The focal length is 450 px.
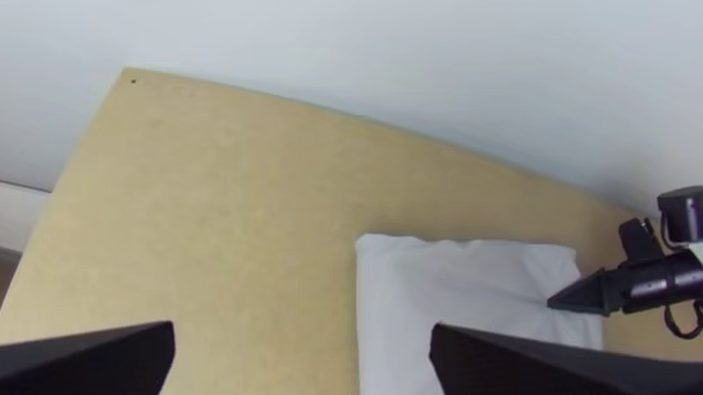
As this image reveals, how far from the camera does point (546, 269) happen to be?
509 millimetres

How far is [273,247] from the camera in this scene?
1.413 ft

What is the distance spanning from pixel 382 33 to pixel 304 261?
284 millimetres

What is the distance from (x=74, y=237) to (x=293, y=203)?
230 millimetres

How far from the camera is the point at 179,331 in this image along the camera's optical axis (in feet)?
1.146

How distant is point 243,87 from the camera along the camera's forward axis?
55.6cm

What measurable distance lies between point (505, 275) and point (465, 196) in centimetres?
12.2

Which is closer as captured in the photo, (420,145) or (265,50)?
(265,50)

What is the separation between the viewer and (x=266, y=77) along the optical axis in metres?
0.555

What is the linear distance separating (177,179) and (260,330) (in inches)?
7.24

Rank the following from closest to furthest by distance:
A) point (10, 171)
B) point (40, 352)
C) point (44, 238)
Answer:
point (40, 352), point (44, 238), point (10, 171)

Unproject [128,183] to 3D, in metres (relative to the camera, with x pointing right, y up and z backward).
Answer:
(-0.229, 0.017, -0.418)

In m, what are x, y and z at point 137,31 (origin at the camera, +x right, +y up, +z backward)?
(-0.263, 0.215, -0.484)

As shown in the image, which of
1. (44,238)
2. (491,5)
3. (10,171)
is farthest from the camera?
(10,171)

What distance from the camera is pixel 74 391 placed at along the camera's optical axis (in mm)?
56

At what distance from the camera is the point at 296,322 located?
391 mm

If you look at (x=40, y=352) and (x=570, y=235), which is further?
(x=570, y=235)

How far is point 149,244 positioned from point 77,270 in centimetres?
7.5

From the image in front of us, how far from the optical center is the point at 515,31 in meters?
0.497

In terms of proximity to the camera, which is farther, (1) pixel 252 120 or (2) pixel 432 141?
(2) pixel 432 141

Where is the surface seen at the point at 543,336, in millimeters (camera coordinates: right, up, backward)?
(222, -155, -454)

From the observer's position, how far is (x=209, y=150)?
477mm

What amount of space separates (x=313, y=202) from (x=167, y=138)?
0.597 ft
